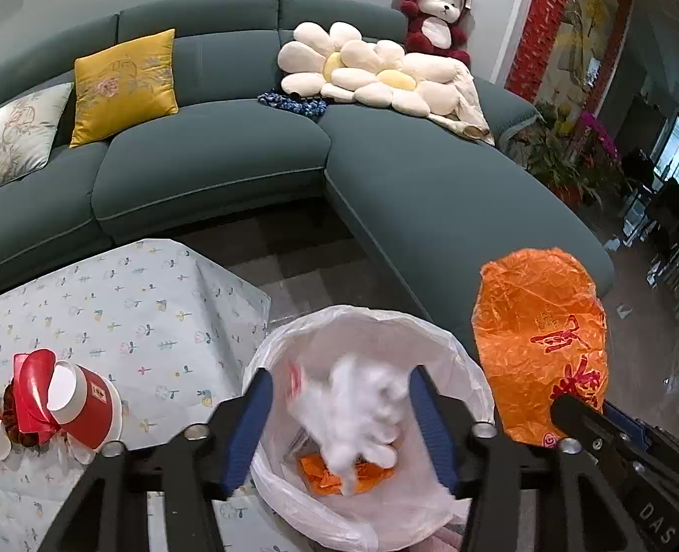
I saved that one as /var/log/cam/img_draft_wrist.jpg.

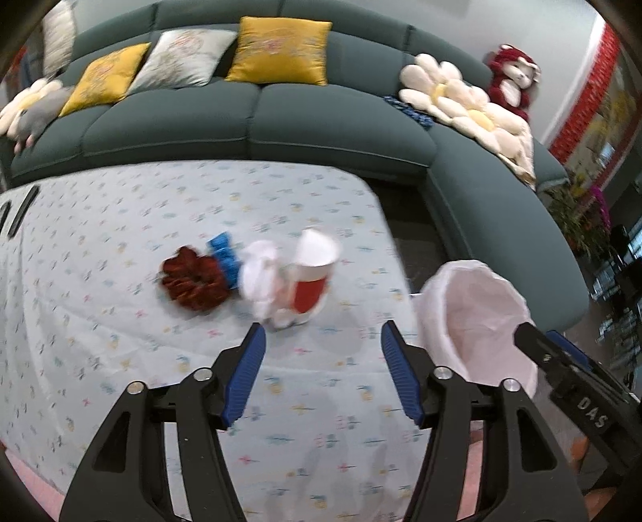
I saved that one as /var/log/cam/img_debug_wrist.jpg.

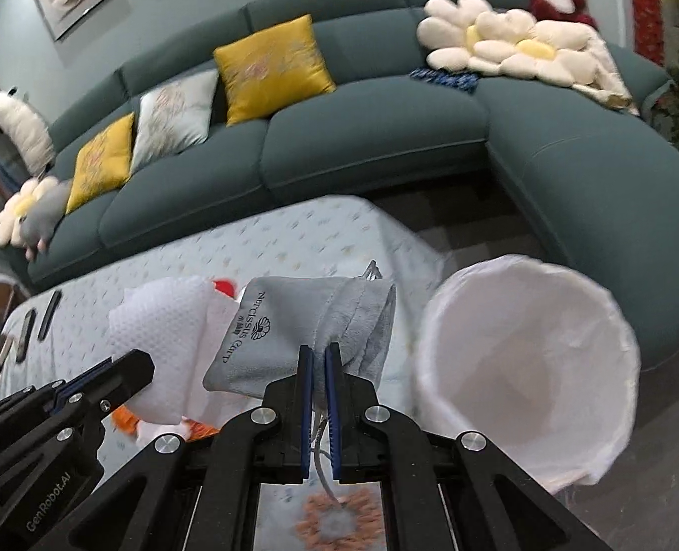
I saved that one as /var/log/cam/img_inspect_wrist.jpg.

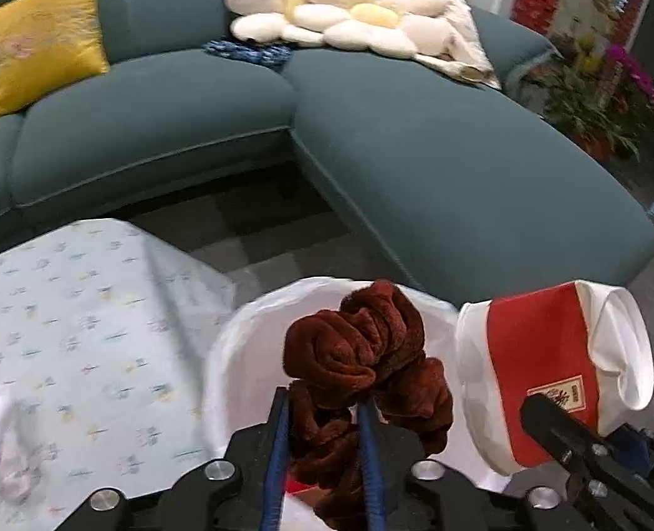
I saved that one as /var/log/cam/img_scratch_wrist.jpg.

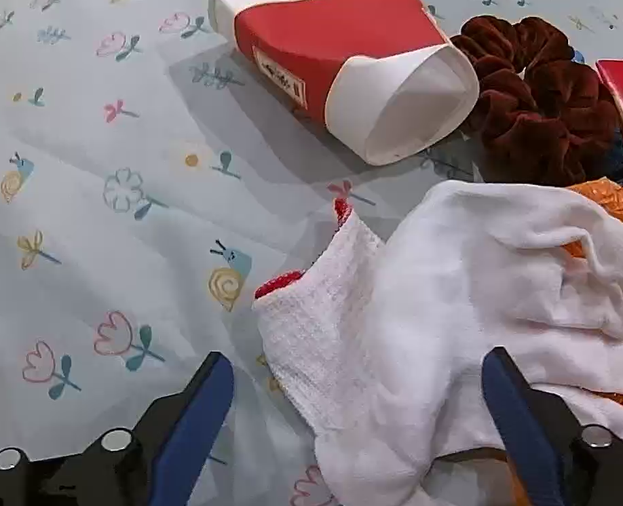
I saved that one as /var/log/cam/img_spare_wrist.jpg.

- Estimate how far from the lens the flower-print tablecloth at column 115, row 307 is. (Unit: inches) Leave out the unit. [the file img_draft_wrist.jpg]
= 12.2
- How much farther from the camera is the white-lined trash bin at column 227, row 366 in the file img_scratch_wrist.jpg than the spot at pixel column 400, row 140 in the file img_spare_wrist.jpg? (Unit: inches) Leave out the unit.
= 5.7
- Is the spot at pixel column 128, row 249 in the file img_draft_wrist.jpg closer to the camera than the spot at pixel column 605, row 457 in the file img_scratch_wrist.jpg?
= no
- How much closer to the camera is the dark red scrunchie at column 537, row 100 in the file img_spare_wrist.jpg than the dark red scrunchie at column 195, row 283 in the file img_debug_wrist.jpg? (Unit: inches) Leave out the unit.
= 3.9
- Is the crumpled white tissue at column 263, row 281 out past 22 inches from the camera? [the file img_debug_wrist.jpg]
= no
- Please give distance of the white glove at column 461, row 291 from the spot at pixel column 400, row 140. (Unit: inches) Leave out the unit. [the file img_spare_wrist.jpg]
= 2.2
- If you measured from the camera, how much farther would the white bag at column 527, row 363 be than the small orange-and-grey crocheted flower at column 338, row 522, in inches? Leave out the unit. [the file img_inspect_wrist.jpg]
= 7.4
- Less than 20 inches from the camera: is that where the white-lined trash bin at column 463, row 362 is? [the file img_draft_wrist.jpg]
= yes
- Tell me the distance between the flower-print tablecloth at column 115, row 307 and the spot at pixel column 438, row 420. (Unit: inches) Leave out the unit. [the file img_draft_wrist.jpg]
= 15.2
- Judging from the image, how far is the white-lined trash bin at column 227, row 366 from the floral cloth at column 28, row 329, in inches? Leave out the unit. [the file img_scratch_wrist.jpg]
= 9.1
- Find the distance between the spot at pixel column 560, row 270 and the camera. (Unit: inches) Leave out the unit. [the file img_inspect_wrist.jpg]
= 11.4
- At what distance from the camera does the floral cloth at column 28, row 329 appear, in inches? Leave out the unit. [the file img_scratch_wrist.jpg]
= 11.9
